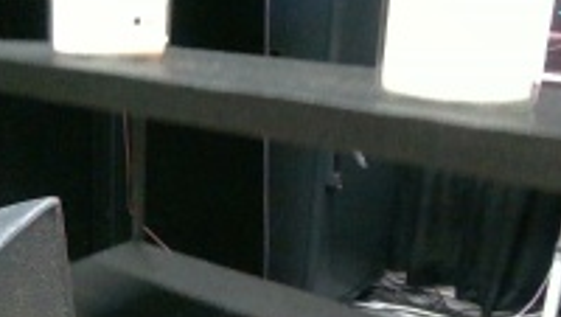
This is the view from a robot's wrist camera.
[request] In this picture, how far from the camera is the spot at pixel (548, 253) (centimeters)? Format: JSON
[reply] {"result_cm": 200.7}
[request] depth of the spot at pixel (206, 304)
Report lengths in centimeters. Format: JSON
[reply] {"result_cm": 59.4}
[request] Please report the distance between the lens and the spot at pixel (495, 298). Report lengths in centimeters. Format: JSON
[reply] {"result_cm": 210.8}
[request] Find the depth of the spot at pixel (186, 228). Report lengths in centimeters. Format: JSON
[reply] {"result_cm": 174.0}
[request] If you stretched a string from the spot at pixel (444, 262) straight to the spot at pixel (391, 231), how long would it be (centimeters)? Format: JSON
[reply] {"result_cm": 22.9}
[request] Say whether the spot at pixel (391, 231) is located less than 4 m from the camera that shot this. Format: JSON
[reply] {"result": true}
